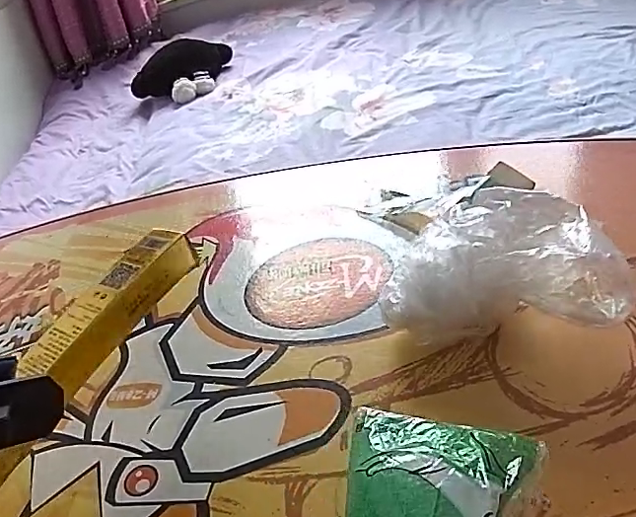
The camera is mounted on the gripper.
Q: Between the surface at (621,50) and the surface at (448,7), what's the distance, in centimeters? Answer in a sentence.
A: The surface at (621,50) and the surface at (448,7) are 46.5 cm apart.
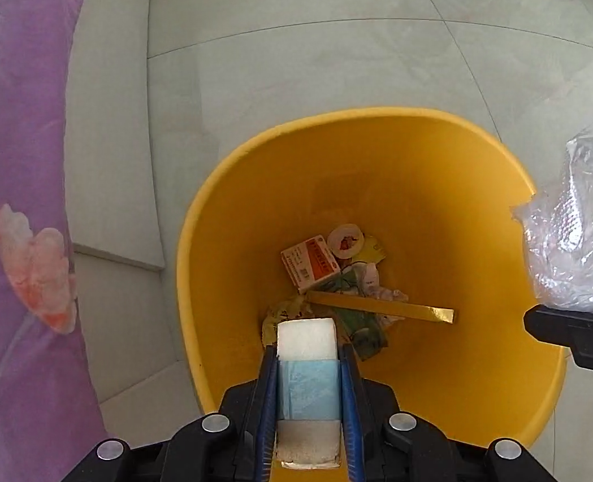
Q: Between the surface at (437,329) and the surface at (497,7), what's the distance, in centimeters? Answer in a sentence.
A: The surface at (437,329) and the surface at (497,7) are 89.5 cm apart.
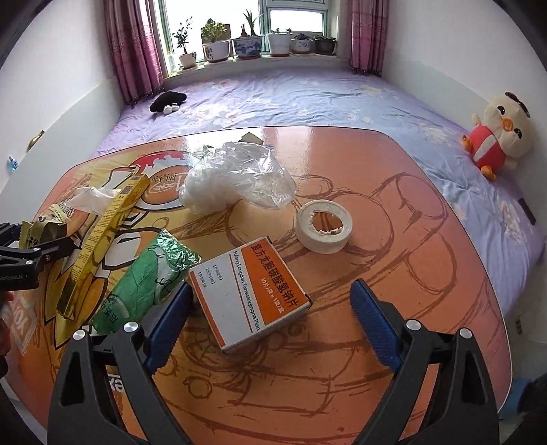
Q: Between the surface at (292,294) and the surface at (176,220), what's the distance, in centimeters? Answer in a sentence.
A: The surface at (292,294) and the surface at (176,220) are 10.9 cm apart.
